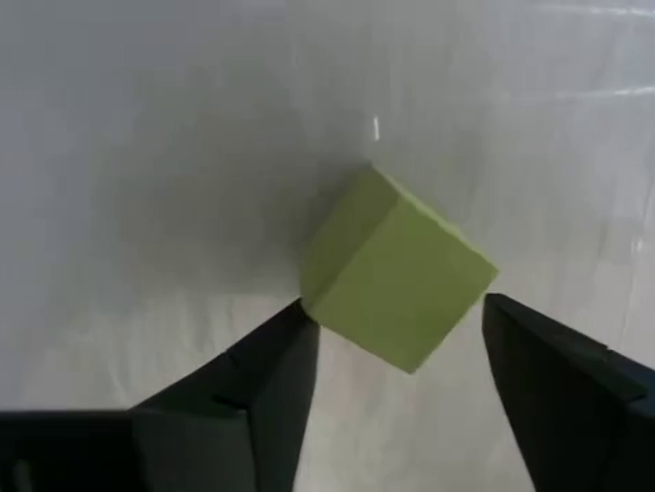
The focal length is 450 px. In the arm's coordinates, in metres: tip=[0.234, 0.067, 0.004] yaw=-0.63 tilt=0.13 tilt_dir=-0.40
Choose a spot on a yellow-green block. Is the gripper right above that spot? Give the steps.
Yellow-green block: at (395, 278)
Going straight down, the gripper lands at: (412, 318)
Offset right in the picture ~ -0.007 m
Offset up in the picture ~ 0.018 m
Picture right, in the arm's axes = (cos(yaw), sin(yaw)) = (cos(-0.63), sin(-0.63)) = (0.808, -0.589)
Picture up, in the arm's axes = (-sin(yaw), cos(yaw)) = (0.589, 0.808)
Move = offset right * picture right + offset up * picture up = -0.007 * (0.808, -0.589) + 0.018 * (0.589, 0.808) = (0.005, 0.019) m
New position = tip + move = (0.234, 0.067) + (0.005, 0.019) = (0.239, 0.086) m
Distance to move = sqrt(0.005**2 + 0.019**2) = 0.01965 m
Lined up (within 0.02 m)? 0.01965 < 0.02, so yes
